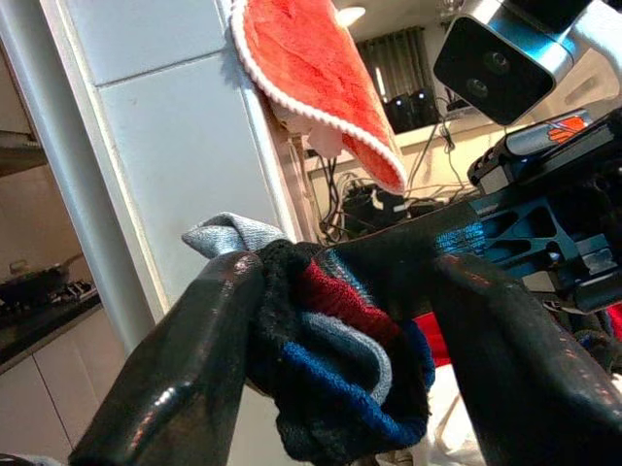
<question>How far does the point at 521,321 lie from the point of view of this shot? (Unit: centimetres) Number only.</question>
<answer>6.5</answer>
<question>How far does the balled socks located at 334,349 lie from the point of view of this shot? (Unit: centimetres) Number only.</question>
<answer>9.4</answer>
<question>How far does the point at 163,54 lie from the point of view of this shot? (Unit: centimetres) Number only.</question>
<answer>32.2</answer>
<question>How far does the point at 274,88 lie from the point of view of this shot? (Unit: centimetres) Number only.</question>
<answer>34.3</answer>
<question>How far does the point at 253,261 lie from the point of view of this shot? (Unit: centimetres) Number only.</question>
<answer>9.2</answer>
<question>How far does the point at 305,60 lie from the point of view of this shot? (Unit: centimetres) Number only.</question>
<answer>36.7</answer>
